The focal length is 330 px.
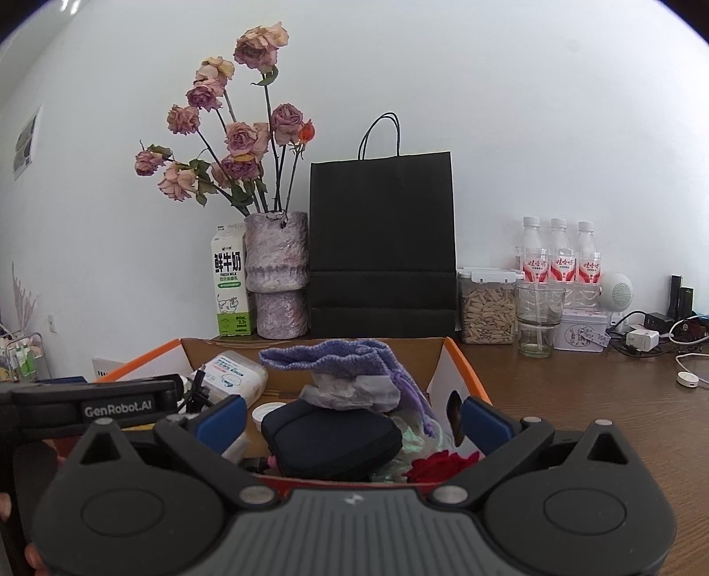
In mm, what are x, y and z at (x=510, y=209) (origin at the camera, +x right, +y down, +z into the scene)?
(308, -220, 579)

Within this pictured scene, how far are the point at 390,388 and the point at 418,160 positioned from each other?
1.472ft

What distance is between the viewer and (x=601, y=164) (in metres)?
0.50

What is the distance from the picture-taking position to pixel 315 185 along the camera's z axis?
1.830 ft

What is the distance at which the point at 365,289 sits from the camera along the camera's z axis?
568 millimetres

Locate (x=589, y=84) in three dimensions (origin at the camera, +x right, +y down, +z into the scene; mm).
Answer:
(532, -537, 456)

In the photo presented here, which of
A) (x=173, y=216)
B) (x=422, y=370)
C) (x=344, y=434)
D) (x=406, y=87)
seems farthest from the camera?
(x=173, y=216)

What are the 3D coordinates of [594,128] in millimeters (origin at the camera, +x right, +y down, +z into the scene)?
(520, -419, 485)

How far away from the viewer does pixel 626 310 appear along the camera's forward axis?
1.720 feet

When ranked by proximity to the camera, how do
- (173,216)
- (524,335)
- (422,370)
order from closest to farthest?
1. (422,370)
2. (524,335)
3. (173,216)

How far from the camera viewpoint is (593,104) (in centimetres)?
46.9

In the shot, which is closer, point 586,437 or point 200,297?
point 586,437

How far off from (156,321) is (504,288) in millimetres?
900

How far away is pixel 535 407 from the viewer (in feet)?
1.05

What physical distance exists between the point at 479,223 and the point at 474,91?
0.971ft

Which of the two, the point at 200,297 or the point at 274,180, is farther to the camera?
the point at 200,297

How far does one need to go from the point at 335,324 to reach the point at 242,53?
485mm

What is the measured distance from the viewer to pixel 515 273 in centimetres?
50.1

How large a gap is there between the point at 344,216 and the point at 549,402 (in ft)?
1.43

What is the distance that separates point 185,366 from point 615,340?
0.72 m

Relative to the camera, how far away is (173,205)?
2.460 feet

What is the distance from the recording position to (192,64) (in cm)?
64.1
